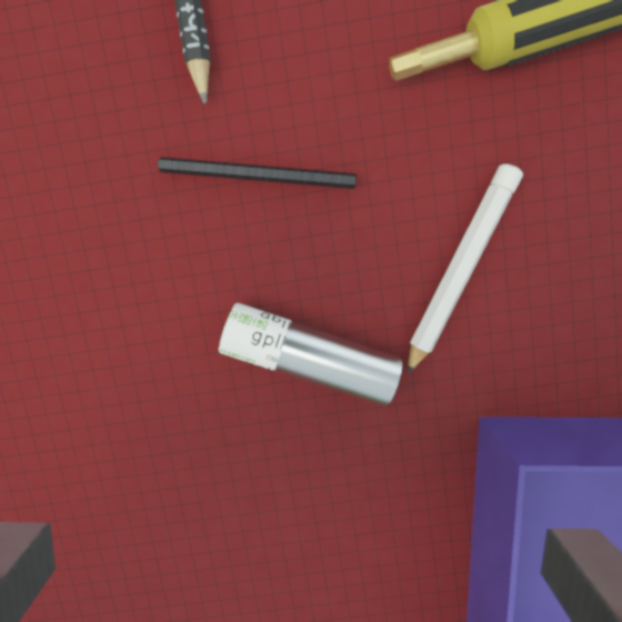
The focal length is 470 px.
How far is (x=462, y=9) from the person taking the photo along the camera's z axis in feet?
0.57

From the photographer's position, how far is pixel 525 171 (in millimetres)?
184

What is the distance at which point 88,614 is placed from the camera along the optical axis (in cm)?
22.5

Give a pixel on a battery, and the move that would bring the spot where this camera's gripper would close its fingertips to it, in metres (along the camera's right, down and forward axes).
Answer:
(311, 354), offset (0.002, -0.031, 0.085)

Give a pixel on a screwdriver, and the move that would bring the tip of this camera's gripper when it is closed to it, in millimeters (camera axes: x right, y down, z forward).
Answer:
(514, 33), offset (71, -140, 64)

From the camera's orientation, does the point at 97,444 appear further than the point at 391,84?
Yes

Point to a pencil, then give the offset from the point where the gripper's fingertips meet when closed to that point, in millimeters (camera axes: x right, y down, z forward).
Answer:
(464,261), offset (62, -67, 89)

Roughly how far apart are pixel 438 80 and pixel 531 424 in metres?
0.14

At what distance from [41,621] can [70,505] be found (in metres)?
0.07

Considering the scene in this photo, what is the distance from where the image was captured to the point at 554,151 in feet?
0.60

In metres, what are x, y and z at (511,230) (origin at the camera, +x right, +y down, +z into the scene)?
(0.081, -0.032, 0.188)

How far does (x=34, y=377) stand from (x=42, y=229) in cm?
6.5

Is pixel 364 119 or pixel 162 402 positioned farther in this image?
pixel 162 402

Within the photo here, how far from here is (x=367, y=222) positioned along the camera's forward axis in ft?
0.62

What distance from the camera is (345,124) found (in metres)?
0.18

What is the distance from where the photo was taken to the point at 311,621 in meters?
0.22

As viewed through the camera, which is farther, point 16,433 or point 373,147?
point 16,433

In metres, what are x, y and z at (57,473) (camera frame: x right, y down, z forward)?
(-0.115, 0.074, 0.212)

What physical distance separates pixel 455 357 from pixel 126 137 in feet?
0.53

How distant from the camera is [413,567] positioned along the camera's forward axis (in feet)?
0.71
